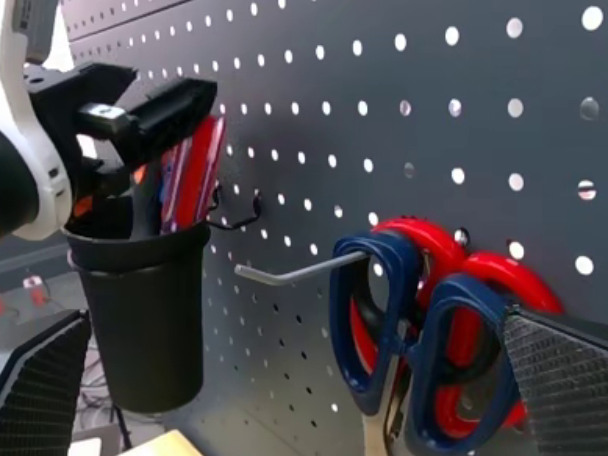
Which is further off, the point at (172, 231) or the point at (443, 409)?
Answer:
The point at (172, 231).
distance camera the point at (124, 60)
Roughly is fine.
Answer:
464 mm.
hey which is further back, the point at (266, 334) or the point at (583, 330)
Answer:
The point at (266, 334).
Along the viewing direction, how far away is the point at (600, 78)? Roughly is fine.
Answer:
180 mm.
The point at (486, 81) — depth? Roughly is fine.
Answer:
208 mm.
